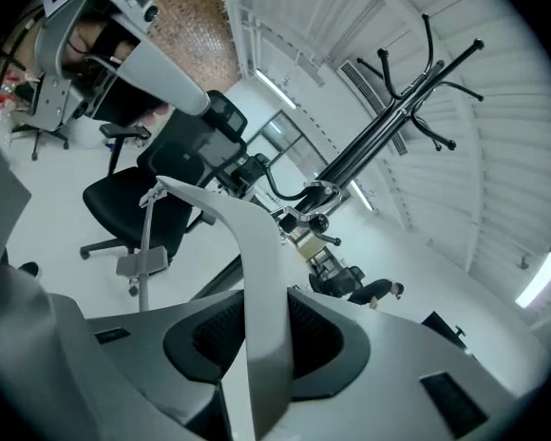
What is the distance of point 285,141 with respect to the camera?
15.805ft

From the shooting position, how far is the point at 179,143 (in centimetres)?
83.6

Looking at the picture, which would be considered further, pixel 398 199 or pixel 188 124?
pixel 398 199

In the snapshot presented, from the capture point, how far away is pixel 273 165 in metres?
5.146

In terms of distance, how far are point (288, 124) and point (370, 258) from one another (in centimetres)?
544.5

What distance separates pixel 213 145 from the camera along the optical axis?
93.5 centimetres

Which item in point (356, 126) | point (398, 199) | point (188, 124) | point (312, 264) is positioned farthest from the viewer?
point (312, 264)

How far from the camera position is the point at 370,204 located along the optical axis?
4.498 meters

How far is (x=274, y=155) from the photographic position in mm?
4962

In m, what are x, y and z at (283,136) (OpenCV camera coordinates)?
(0.317, -3.047, 4.741)

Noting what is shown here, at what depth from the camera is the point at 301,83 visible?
9.275 ft

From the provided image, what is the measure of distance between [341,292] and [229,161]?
3103mm

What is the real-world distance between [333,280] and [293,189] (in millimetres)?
3679

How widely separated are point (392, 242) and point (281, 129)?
543.6 centimetres

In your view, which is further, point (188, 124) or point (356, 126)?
point (356, 126)

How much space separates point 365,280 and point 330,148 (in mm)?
4586

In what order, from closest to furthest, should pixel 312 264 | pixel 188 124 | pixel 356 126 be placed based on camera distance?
pixel 188 124, pixel 356 126, pixel 312 264

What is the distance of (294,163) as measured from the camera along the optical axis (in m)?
5.203

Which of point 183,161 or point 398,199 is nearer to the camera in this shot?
point 183,161

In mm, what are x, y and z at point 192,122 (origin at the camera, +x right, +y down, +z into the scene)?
(-588, -699, 802)

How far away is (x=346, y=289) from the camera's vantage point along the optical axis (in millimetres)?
2792

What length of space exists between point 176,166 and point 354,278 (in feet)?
11.744

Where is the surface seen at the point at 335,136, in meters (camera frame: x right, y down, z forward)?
(1.907, -2.592, 3.906)
